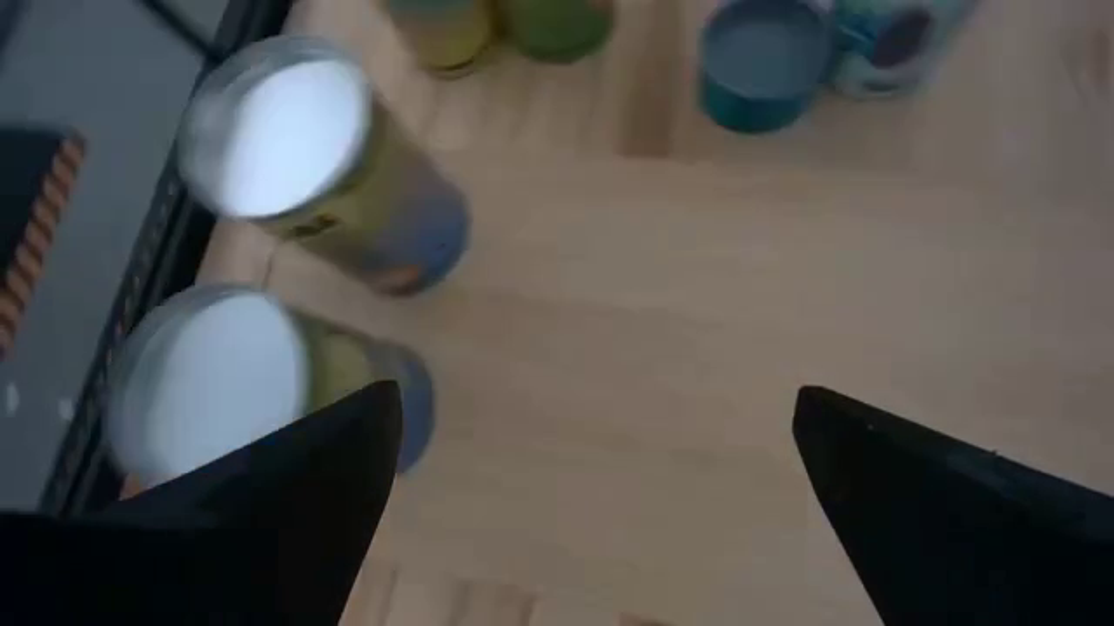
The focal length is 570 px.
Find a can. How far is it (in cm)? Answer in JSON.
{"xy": [303, 164], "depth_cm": 18.0}
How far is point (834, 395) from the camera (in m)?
0.10
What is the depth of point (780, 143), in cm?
29.3
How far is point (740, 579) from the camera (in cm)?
21.7
